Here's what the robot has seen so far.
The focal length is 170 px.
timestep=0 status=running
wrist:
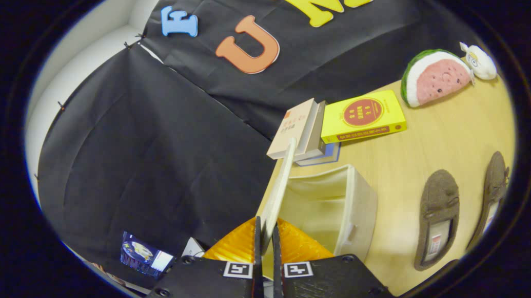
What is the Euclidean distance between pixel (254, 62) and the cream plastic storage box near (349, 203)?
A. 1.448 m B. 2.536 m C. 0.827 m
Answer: C. 0.827 m
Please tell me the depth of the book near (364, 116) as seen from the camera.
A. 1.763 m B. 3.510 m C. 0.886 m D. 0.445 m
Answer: D. 0.445 m
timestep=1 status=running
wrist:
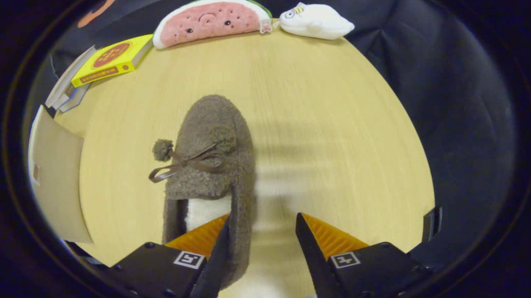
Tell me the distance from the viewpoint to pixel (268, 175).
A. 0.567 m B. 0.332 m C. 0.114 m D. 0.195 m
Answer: D. 0.195 m
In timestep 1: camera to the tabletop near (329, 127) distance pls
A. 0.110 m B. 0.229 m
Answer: B. 0.229 m
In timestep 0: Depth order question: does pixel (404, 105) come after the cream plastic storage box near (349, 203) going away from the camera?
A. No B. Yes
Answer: B. Yes
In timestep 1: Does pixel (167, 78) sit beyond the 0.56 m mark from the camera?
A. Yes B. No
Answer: B. No
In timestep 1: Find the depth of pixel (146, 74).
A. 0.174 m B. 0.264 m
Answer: B. 0.264 m
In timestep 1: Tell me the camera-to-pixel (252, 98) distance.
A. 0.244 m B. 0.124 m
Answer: A. 0.244 m
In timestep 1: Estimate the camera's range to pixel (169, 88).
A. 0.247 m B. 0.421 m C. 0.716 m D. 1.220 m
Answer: A. 0.247 m
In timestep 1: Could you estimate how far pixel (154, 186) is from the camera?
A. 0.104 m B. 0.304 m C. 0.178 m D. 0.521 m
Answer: C. 0.178 m
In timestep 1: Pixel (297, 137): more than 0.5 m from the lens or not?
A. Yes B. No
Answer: B. No
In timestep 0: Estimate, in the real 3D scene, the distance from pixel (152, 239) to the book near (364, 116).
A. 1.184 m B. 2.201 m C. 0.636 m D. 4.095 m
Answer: A. 1.184 m
